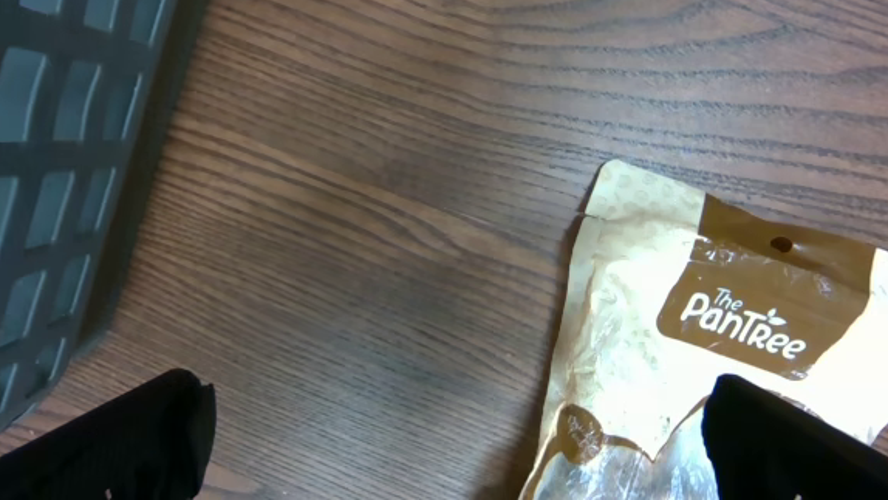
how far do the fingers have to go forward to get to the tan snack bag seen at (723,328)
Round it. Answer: 0.10 metres
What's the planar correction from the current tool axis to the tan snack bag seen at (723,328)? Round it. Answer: right 0.12 metres; down 0.06 metres
